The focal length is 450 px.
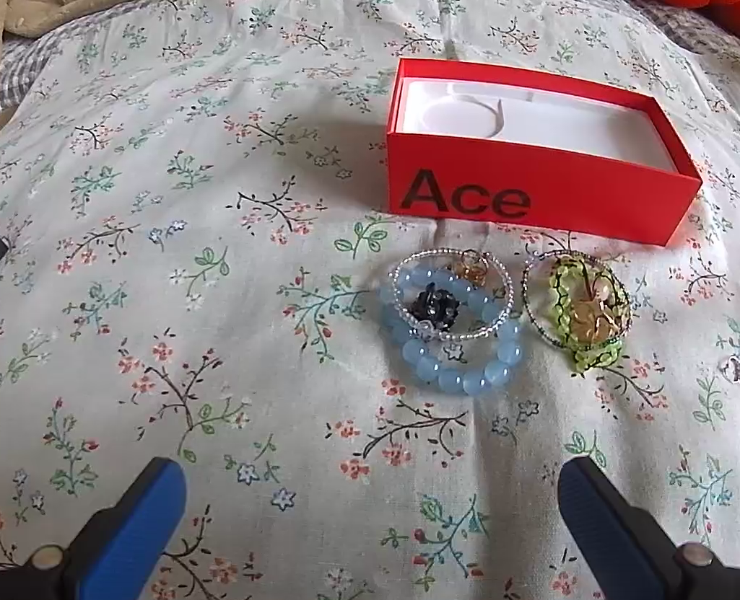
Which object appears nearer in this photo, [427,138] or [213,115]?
[427,138]

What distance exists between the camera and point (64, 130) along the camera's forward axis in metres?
0.322

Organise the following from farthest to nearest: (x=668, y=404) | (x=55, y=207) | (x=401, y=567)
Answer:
(x=55, y=207)
(x=668, y=404)
(x=401, y=567)

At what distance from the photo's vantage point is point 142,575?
0.236 ft

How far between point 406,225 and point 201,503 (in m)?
0.176

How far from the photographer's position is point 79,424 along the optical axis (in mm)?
176

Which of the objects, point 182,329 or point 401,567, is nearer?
point 401,567

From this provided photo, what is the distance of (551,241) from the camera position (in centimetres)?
23.3

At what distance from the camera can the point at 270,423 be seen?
0.183 meters

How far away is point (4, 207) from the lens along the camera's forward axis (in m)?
0.277

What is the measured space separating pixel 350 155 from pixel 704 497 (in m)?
0.284

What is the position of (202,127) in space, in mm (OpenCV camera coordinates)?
(-128, -135, 308)

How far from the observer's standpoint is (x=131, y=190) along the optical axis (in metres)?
0.273

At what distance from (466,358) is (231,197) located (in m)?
0.165

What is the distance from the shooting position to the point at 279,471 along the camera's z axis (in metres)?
0.169

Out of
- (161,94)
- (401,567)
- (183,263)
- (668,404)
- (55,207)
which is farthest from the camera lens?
(161,94)

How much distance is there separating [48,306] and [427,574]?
24.9cm

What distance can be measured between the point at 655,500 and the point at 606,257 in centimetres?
13.3

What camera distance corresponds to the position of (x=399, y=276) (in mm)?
229

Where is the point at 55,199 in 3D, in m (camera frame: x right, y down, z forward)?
(-0.239, -0.083, 0.272)

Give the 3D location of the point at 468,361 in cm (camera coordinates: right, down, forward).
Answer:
(4.6, 2.9, 20.4)

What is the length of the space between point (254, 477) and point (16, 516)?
130mm

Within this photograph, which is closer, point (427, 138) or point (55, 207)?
point (427, 138)
